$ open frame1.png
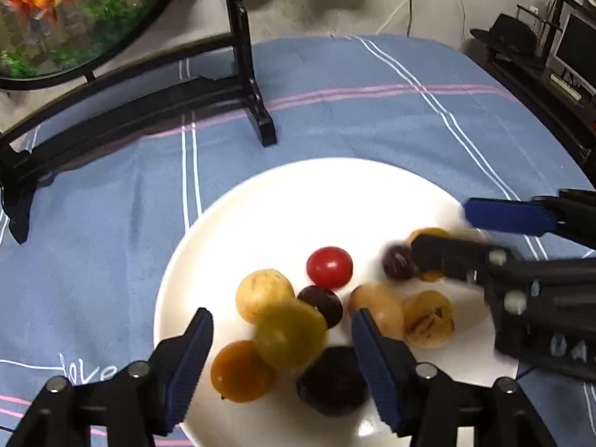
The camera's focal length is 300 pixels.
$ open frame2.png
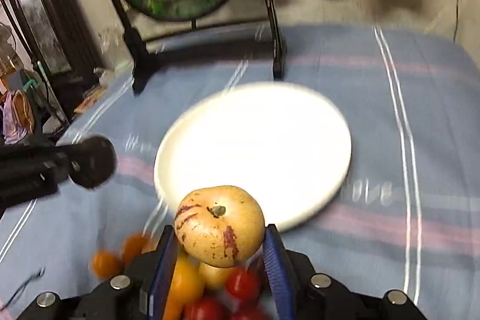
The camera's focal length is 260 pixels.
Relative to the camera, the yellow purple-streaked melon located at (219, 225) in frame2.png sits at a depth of 10.4cm.
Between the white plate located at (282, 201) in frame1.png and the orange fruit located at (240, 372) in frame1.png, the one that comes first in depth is the orange fruit.
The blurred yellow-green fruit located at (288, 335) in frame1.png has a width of 3.8cm.
